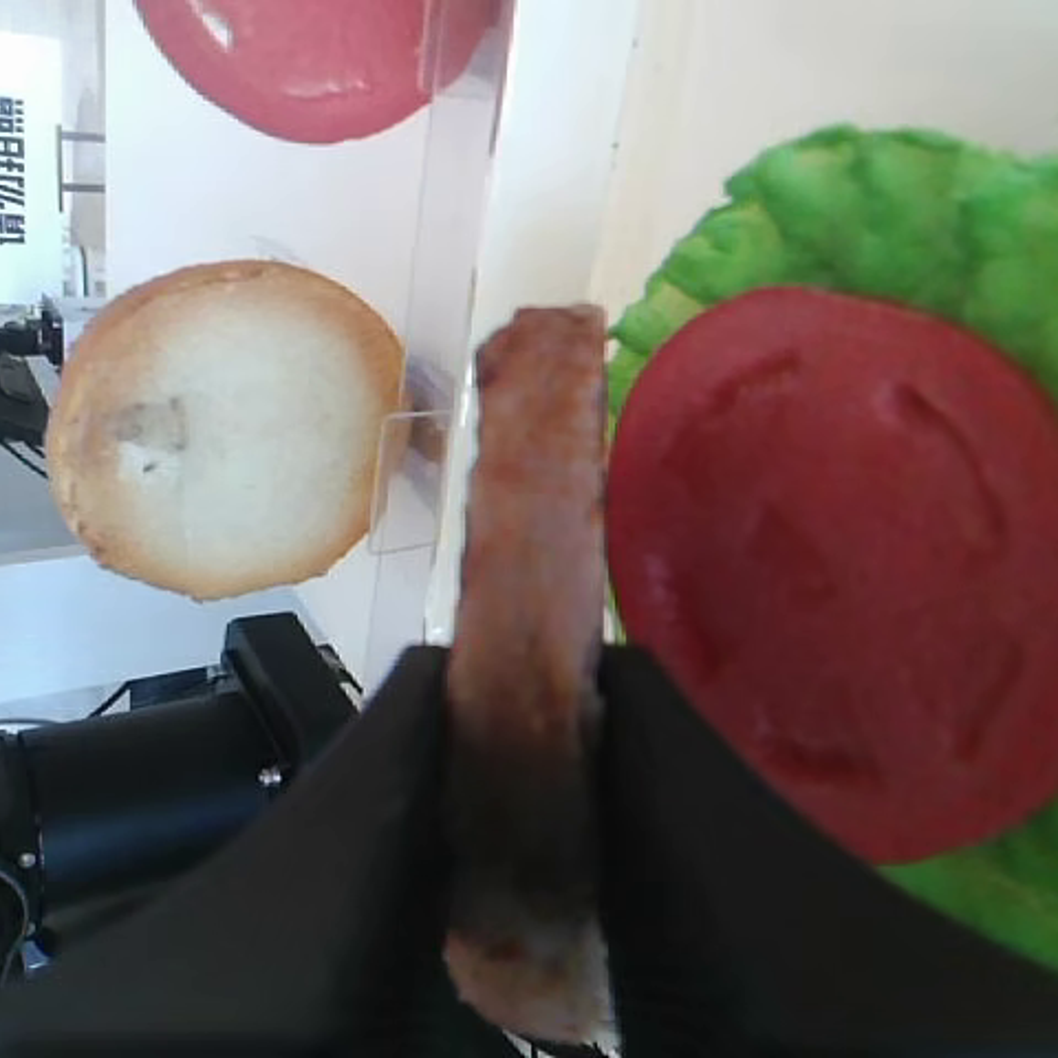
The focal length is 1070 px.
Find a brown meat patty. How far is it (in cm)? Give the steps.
Position in the image: (532, 508)
Edges: (447, 673), (597, 673)
Span in the image = 597 − 447 = 150 px
Physical span ≈ 1.4 cm
Distance = focal length × physical span ÷ span in the image = 1070 × 1.4 ÷ 150 = 10.0 cm
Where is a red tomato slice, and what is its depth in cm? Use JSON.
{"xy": [862, 574], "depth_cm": 14.6}
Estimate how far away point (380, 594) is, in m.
0.290
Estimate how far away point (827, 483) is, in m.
0.149
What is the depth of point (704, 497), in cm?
17.0
